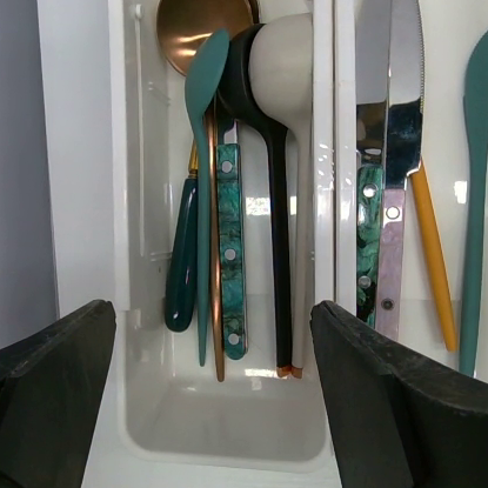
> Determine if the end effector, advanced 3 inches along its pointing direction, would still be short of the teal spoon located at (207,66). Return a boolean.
True
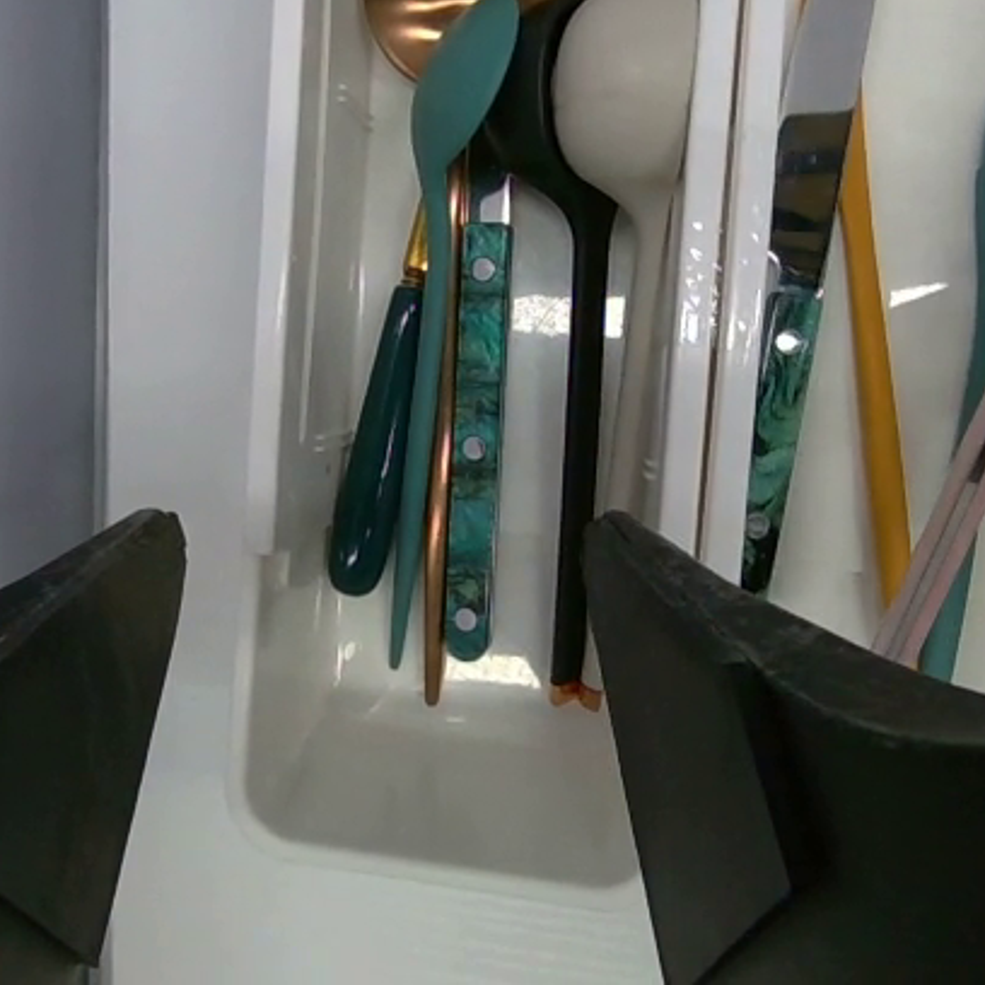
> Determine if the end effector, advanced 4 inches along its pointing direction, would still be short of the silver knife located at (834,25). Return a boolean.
True
